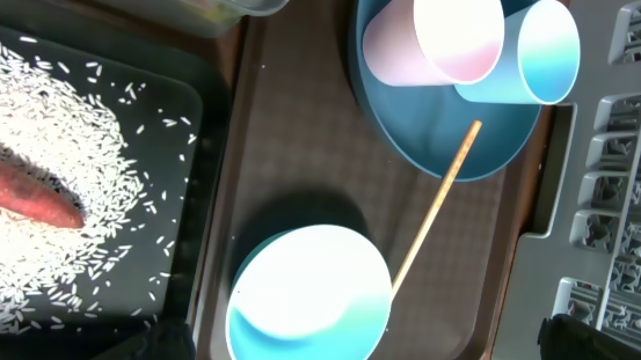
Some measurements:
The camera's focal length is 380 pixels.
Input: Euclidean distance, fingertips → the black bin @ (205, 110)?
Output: I estimate 8.0 inches.
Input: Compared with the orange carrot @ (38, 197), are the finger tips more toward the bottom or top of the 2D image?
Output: The finger tips are nearer the bottom of the 2D image than the orange carrot @ (38, 197).
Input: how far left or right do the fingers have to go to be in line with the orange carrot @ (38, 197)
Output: My estimate is 6.7 inches to the left.
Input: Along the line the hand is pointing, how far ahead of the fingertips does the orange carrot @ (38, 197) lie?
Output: Estimated 4.1 inches.
